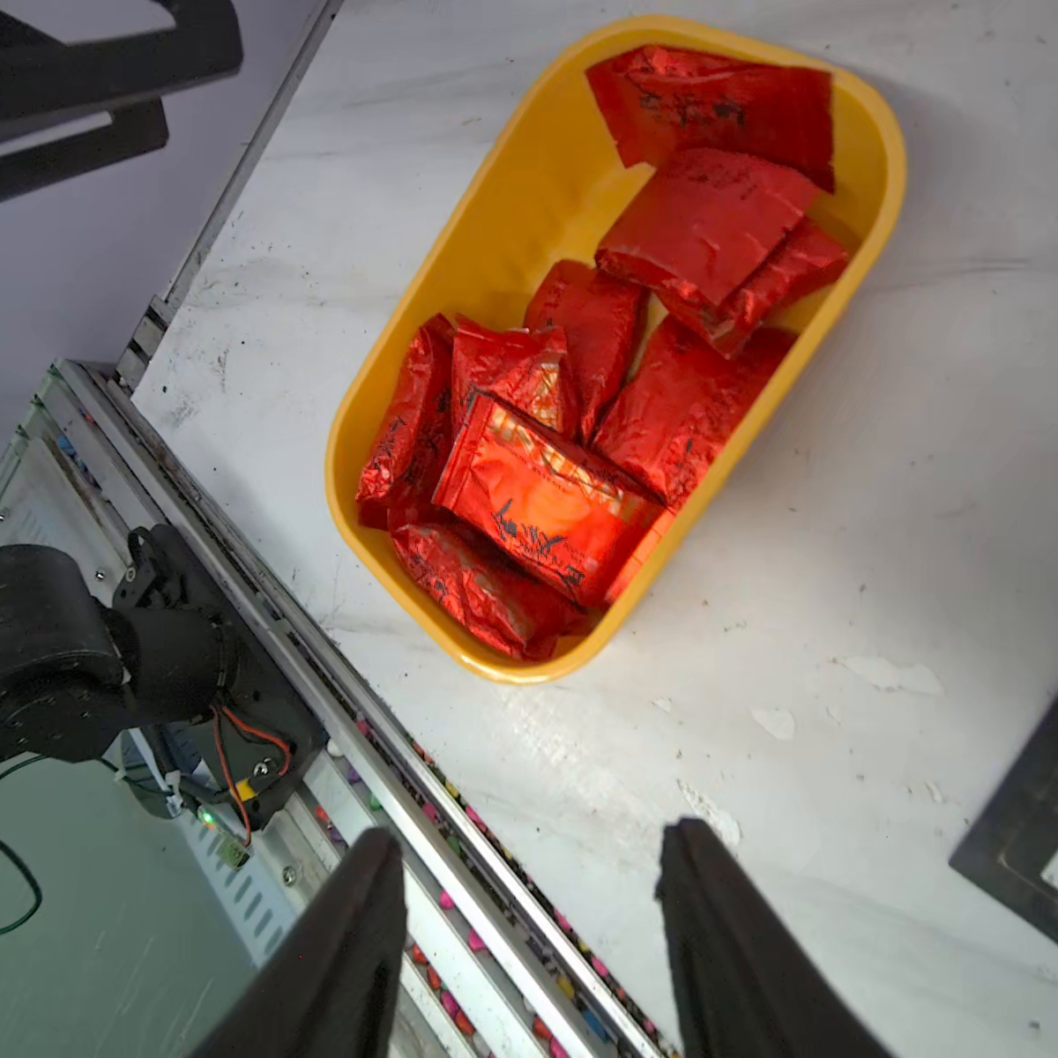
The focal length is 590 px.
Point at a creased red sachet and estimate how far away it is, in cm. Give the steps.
Pixel: (559, 509)
Edge pixels: (455, 442), (627, 556)
Size in the image = sqrt((627 - 455)^2 + (556 - 442)^2) = 206 px
Actual size ≈ 9.1 cm
Distance from the camera = focal length * actual size / size in the image = 590 * 9.1 / 206 = 26.1 cm
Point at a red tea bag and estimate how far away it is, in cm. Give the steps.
Pixel: (412, 443)
Edge pixels: (386, 529), (446, 319)
Size in the image = sqrt((446 - 386)^2 + (529 - 319)^2) = 218 px
Actual size ≈ 9.4 cm
Distance from the camera = focal length * actual size / size in the image = 590 * 9.4 / 218 = 25.4 cm
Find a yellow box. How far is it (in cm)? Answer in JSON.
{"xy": [553, 189], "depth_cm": 29.1}
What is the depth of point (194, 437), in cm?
42.3
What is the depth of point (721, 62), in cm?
22.8
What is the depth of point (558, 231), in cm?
30.6
